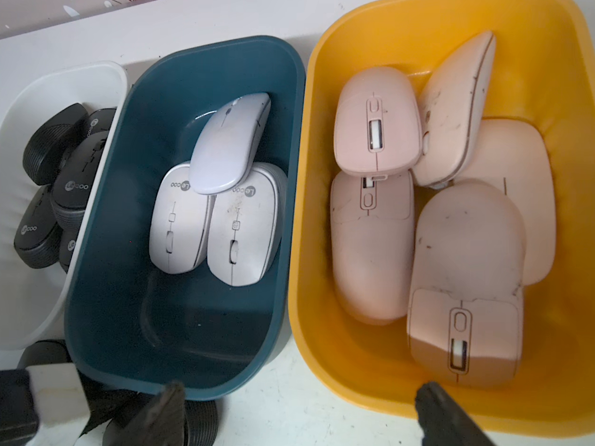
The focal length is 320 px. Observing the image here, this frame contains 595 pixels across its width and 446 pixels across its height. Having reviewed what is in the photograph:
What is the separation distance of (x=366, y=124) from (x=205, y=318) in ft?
0.618

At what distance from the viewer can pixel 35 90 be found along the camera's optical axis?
33.9cm

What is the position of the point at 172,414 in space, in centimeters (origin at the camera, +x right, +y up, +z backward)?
(-3.4, -4.9, -8.8)

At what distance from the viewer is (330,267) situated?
229 mm

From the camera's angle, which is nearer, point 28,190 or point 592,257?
point 592,257

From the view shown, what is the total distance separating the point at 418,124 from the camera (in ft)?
0.675

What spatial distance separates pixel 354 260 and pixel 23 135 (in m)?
0.375

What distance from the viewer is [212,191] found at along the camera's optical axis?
0.243 meters

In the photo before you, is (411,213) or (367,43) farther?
(367,43)

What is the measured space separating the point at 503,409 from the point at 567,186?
4.99 inches

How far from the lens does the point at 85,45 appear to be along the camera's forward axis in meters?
0.447

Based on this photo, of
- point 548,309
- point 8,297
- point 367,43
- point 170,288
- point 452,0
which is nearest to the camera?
point 548,309

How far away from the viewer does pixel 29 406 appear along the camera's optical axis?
0.129m

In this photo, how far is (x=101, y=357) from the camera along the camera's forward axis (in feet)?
0.728

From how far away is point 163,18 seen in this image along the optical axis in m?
0.411

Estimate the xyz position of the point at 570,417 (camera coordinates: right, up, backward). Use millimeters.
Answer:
(114, -75, -132)

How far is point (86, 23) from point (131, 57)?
0.439 ft

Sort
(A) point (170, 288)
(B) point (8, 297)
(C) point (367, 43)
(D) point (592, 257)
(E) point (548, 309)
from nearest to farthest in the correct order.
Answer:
(D) point (592, 257) < (E) point (548, 309) < (C) point (367, 43) < (A) point (170, 288) < (B) point (8, 297)

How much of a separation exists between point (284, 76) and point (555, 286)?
9.35 inches

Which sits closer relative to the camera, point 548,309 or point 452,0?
point 548,309

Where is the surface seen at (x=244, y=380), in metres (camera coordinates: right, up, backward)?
(-0.029, -0.080, -0.175)

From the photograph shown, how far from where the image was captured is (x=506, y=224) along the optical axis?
17.4 centimetres

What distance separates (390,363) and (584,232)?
0.132 m
